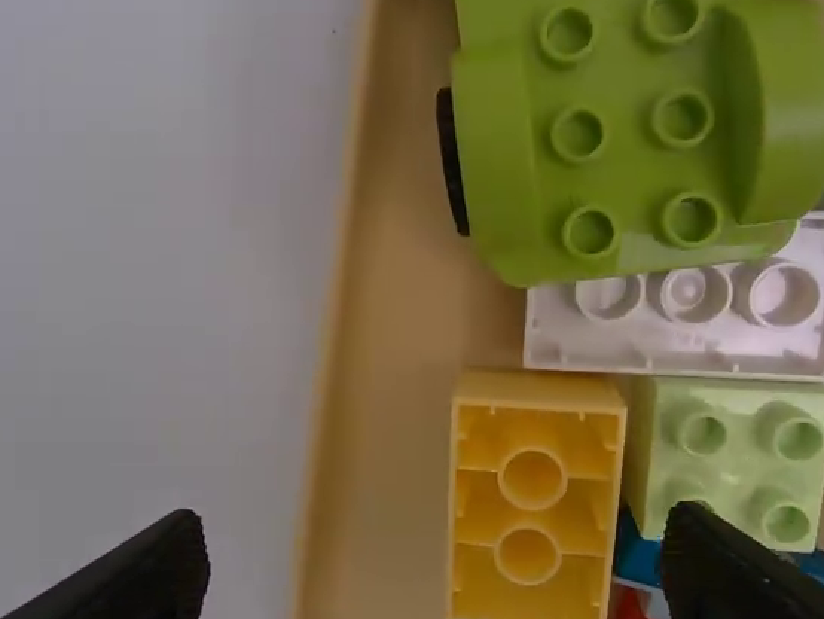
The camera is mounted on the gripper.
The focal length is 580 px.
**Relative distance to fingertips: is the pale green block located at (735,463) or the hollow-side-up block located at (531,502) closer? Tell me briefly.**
Looks like the hollow-side-up block.

